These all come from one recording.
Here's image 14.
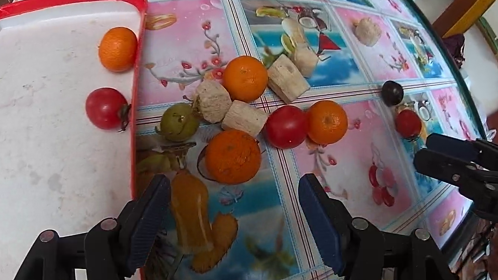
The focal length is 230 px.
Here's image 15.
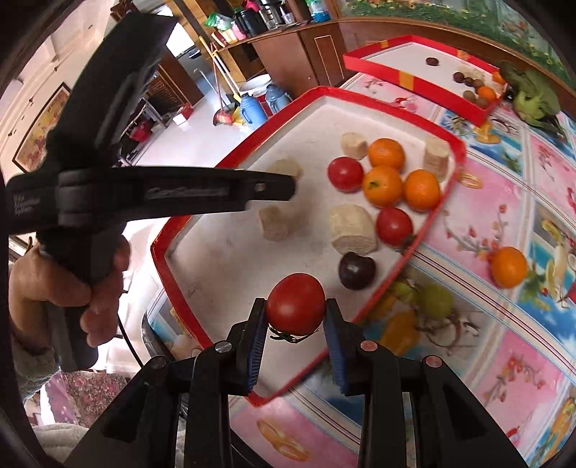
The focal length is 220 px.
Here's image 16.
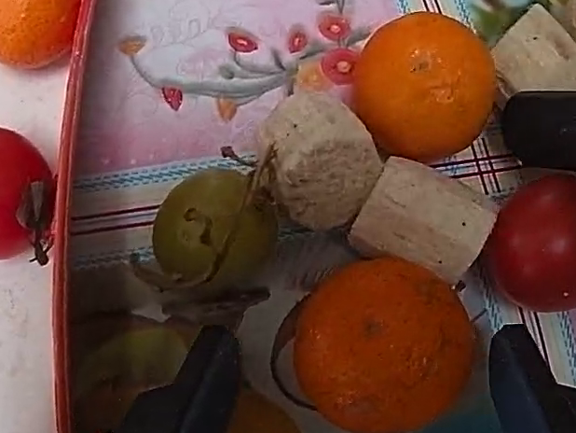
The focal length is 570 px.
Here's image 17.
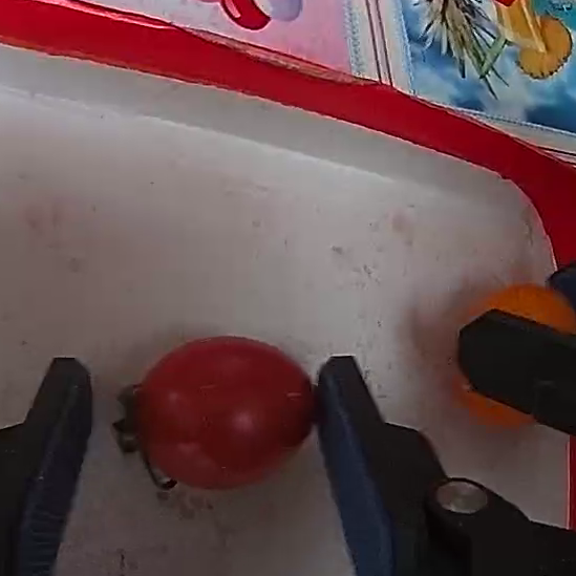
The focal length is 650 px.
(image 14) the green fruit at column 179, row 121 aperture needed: 2.5 cm.
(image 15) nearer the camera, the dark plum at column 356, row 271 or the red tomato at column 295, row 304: The red tomato.
